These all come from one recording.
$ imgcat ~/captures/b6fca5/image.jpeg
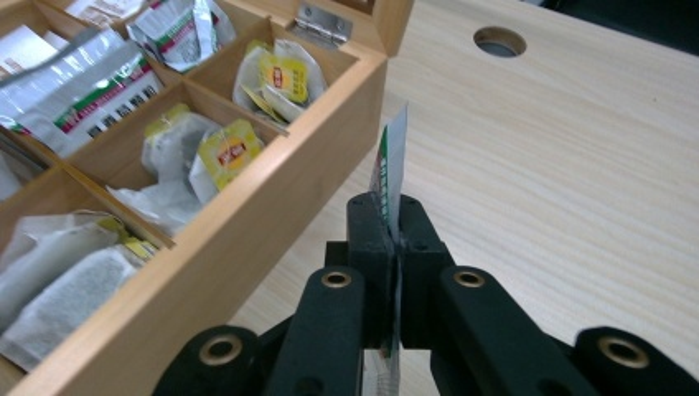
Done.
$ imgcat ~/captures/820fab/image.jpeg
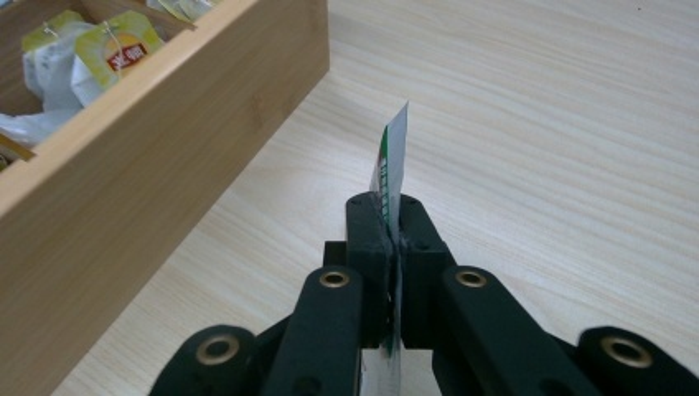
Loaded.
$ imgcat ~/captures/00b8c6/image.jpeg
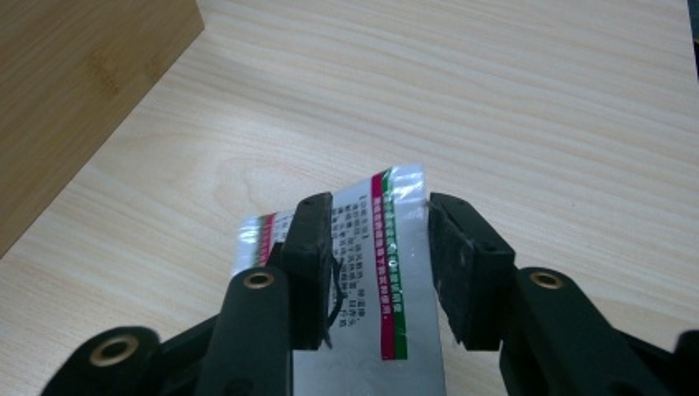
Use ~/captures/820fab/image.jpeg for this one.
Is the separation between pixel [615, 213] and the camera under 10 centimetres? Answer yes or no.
No

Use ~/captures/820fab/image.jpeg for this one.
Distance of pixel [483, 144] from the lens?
Pixel [483, 144] sits about 20.3 centimetres away.

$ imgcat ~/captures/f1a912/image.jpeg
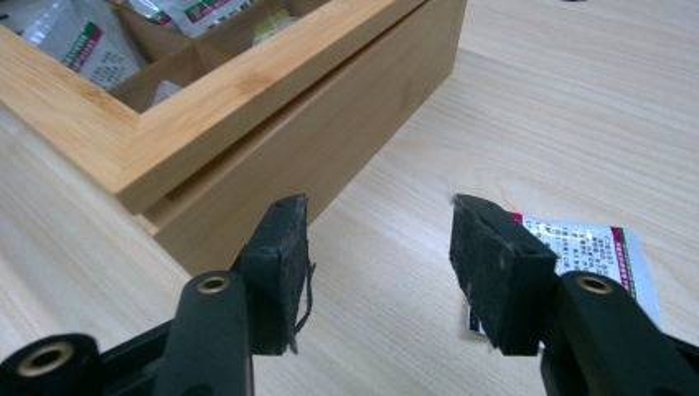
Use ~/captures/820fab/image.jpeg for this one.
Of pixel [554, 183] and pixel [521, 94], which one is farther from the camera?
Pixel [521, 94], it's more distant.

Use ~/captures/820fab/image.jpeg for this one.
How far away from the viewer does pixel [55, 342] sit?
It's roughly 12.9 centimetres from the lens.

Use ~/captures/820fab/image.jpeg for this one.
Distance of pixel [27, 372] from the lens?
Approximately 12.3 centimetres.

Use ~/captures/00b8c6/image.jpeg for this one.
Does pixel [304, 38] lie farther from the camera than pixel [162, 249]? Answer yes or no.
Yes

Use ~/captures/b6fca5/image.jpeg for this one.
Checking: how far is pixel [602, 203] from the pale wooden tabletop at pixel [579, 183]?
About 1.9 centimetres.

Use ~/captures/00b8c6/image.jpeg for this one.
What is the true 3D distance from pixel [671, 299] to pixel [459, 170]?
Roughly 9.9 centimetres.

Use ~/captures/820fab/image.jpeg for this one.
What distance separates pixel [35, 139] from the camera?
It's roughly 12.3 centimetres from the lens.

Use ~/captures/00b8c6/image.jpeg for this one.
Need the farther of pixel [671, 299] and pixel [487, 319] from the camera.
Pixel [671, 299] sits farther back.

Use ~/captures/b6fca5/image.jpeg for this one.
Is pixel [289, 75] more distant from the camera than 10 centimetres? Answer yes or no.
Yes

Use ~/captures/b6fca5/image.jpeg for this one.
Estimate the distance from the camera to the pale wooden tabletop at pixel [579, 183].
It's 25.0 centimetres away.

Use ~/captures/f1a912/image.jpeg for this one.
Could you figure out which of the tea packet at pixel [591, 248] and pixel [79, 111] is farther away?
The tea packet at pixel [591, 248], I'd say.

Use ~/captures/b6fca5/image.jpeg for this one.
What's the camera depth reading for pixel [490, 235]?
About 22.7 centimetres.

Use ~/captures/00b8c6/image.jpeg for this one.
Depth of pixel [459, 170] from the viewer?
It's roughly 17.0 centimetres from the lens.

